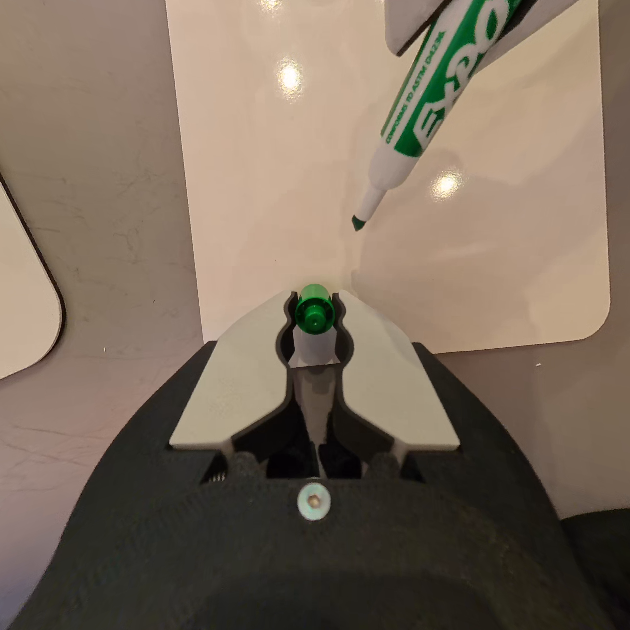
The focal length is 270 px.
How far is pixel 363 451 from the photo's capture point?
7.1cm

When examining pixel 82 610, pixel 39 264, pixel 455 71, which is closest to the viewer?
pixel 82 610

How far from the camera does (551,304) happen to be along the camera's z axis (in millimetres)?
153

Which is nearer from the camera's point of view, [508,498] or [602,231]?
[508,498]

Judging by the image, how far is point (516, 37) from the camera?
0.240ft

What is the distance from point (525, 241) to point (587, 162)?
55 millimetres

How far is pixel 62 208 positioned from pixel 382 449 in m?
0.19

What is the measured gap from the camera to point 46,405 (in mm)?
144

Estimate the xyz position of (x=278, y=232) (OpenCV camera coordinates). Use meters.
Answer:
(-0.020, -0.044, 0.146)

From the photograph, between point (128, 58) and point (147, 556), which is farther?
point (128, 58)

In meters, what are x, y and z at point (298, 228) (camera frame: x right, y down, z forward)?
(-0.009, -0.047, 0.146)

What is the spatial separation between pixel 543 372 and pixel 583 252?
71 mm

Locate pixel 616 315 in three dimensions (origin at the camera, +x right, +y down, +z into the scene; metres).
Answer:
(0.173, 0.000, 0.155)

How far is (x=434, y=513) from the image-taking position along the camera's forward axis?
0.05 meters

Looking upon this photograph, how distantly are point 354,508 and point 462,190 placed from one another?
16.2 centimetres

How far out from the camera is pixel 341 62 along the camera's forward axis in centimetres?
14.4

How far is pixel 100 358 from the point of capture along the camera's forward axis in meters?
0.14

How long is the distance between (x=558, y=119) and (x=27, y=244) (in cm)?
29.1

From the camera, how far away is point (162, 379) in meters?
0.15

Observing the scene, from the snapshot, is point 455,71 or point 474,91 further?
point 474,91

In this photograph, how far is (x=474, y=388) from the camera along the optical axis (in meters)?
0.15

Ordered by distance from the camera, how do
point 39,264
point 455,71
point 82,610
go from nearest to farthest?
point 82,610 → point 455,71 → point 39,264

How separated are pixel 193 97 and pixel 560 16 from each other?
0.664 ft
